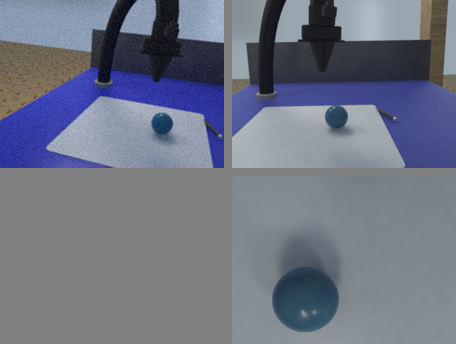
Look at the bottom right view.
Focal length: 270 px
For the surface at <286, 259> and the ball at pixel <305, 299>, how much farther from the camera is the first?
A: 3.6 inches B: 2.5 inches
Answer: B
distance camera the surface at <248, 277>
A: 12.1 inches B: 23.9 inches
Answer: A
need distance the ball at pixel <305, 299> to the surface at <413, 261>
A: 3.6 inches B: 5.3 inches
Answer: B
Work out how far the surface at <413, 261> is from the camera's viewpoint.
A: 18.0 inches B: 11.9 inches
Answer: B
